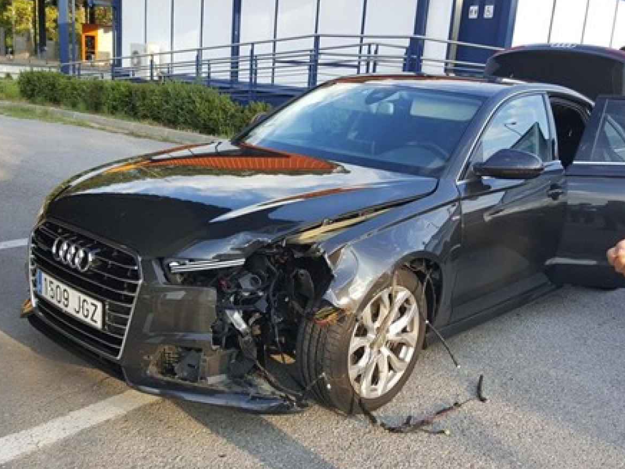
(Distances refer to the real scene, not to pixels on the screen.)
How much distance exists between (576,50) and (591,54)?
142 millimetres

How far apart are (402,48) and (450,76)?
10568 mm

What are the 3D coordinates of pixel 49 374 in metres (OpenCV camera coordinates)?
(-1.31, 0.70, 3.48)

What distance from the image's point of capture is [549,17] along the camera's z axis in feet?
53.7

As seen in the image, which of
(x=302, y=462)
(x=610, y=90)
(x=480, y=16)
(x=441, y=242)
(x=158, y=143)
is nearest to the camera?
(x=302, y=462)

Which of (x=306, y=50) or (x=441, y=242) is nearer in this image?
(x=441, y=242)

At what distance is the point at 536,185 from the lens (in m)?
4.21

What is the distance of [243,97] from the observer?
17.6 metres

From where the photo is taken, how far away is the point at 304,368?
9.88 feet

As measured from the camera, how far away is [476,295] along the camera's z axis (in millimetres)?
3849

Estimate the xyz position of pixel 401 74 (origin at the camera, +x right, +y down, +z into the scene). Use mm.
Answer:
(622, -1120, 4810)

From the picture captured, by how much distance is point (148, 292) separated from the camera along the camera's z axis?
2.83m

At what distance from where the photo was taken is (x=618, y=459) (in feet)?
9.96

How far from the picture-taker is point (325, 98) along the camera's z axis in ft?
15.3

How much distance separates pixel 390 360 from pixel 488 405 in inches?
22.8

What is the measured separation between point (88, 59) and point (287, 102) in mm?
30660

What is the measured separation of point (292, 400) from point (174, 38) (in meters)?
19.5

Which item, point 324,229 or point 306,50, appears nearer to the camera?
point 324,229

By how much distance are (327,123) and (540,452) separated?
232 cm

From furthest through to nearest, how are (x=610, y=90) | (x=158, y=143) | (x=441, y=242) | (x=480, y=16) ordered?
(x=480, y=16) > (x=158, y=143) > (x=610, y=90) > (x=441, y=242)

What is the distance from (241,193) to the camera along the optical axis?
127 inches

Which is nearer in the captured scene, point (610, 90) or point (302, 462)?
point (302, 462)

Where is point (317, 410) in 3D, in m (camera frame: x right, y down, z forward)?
(0.03, 0.84, 3.31)
